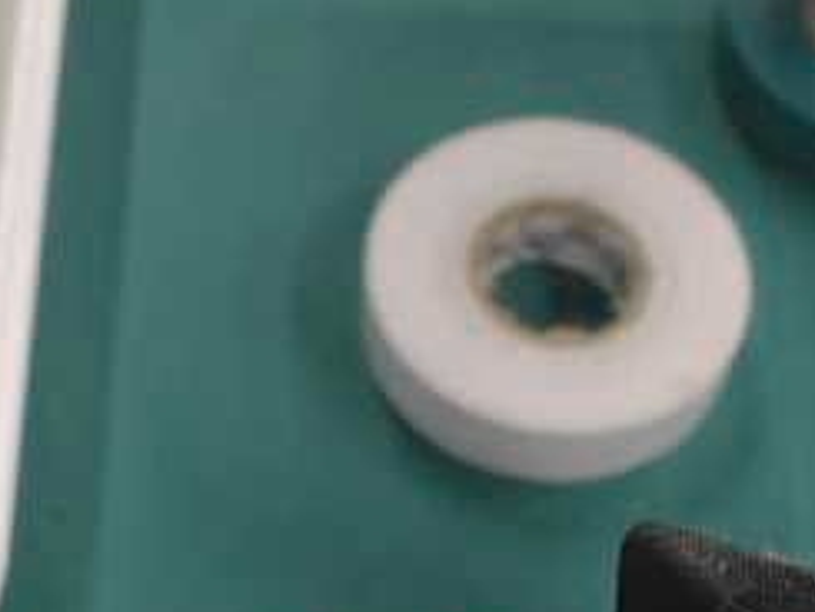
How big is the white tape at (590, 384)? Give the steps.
Real span ≈ 7.5 cm
Edges: (367, 301), (750, 301)
Span in the image = 750 − 367 = 383 px
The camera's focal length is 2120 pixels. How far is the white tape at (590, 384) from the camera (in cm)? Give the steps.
Distance = focal length × real span ÷ span in the image = 2120 × 7.5 ÷ 383 = 41.5 cm
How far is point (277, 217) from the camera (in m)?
0.447
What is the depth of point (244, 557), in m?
0.408
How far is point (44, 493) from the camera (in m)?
0.414
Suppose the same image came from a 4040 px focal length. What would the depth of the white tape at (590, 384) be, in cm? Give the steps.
Distance = focal length × real span ÷ span in the image = 4040 × 7.5 ÷ 383 = 79.1 cm
